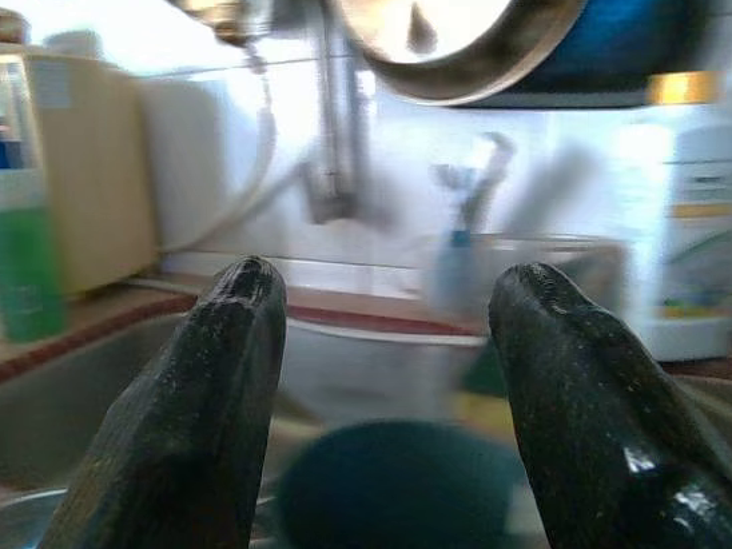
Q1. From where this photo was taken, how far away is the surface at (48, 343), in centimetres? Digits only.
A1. 53.1

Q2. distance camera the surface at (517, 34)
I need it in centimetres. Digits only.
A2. 45.0

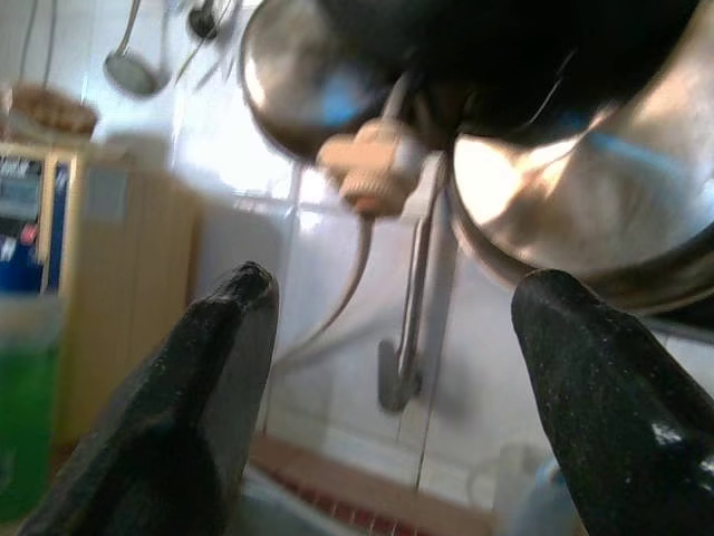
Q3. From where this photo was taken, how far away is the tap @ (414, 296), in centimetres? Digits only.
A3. 43.7

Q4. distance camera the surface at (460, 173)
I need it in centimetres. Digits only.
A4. 40.0

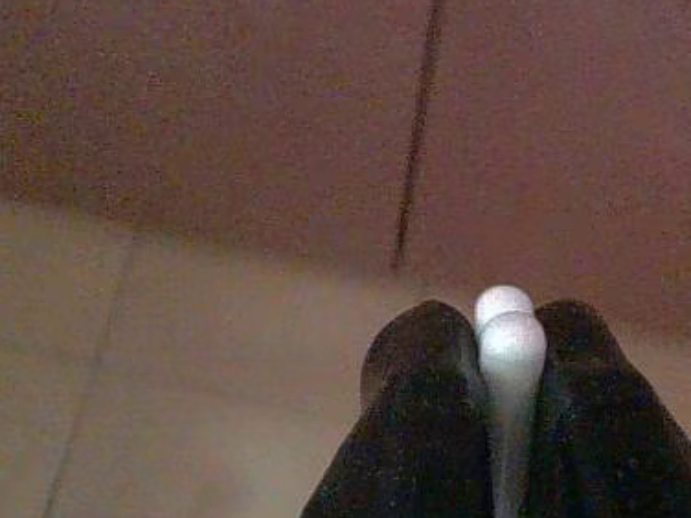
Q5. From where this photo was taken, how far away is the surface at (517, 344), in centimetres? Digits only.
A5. 8.3

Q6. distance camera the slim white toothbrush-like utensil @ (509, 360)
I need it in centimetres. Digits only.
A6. 8.3

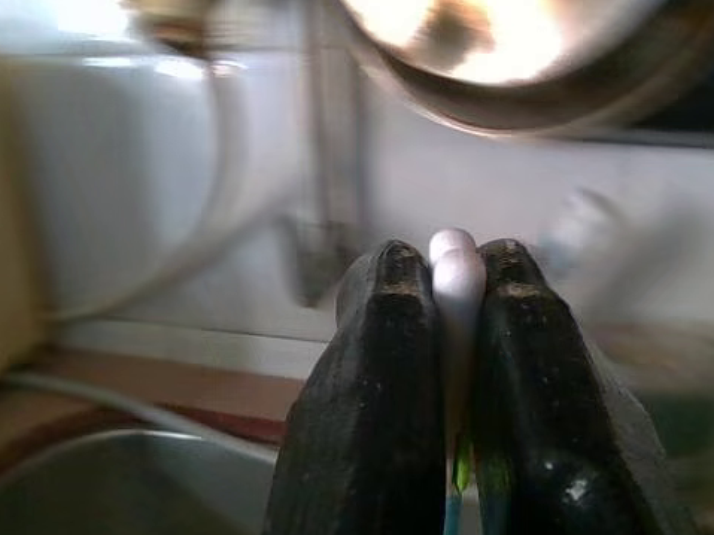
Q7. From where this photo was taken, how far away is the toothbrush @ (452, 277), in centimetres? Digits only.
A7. 8.0

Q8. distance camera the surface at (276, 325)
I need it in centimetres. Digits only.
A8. 51.4

